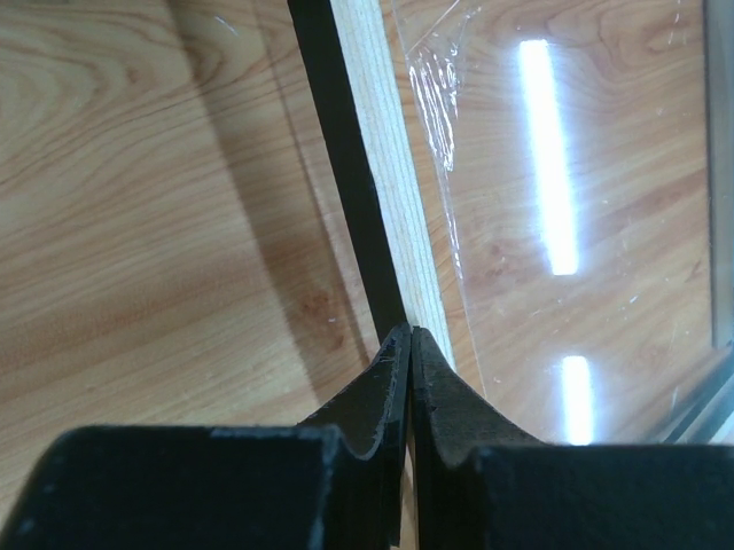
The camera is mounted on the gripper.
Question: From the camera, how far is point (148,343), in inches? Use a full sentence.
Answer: The distance between the lens and point (148,343) is 7 in.

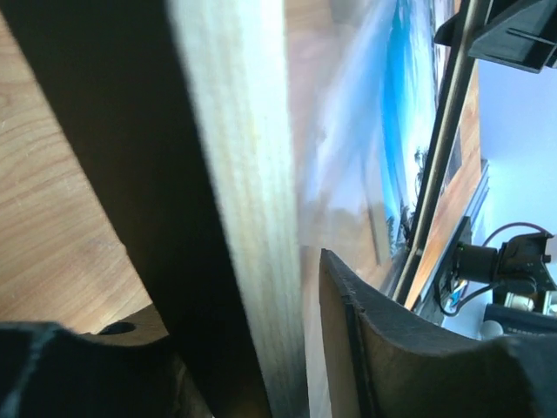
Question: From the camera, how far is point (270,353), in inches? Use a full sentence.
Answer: The distance between the lens and point (270,353) is 3 in.

